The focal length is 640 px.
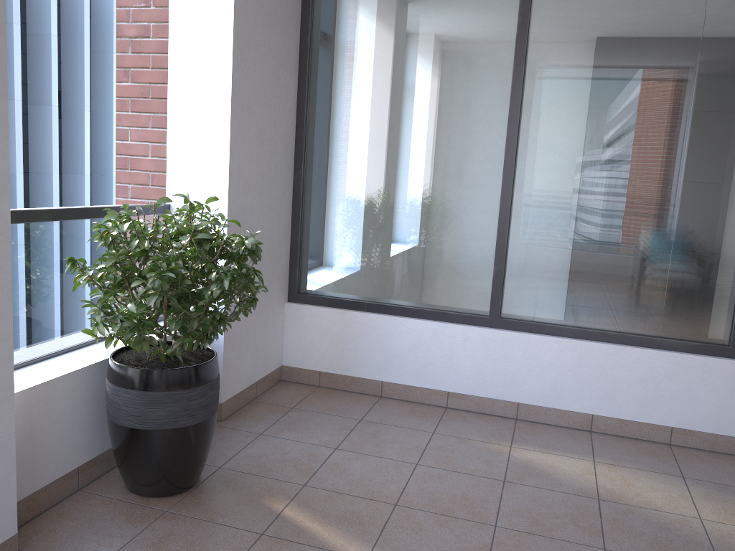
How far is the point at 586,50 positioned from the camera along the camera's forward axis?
130 inches

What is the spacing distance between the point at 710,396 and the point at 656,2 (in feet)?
6.65

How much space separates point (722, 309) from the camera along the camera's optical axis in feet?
10.8

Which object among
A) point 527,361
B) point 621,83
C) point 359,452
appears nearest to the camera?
point 359,452

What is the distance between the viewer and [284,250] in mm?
3842

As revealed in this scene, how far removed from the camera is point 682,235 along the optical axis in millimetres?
3296

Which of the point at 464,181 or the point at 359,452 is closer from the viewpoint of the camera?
the point at 359,452

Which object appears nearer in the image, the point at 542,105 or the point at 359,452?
the point at 359,452

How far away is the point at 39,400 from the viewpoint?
2.28m

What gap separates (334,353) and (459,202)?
3.87ft

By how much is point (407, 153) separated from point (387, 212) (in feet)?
1.17

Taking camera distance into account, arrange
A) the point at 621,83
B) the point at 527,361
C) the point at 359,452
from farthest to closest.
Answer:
the point at 527,361 > the point at 621,83 > the point at 359,452

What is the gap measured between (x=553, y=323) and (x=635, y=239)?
2.05 feet

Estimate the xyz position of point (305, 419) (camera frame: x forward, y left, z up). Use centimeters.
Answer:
(341, 33, -77)

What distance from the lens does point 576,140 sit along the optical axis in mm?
3386

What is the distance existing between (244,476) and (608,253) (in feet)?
7.13

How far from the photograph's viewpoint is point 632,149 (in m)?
3.31

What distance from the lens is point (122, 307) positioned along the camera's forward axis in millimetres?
2500

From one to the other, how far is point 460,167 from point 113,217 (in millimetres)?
1972

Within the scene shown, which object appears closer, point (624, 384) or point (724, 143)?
point (724, 143)

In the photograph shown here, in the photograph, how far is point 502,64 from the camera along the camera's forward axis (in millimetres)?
3443

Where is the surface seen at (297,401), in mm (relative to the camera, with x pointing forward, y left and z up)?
(3667, 403, -726)

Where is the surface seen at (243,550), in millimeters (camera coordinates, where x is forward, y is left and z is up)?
(2206, 429, -954)
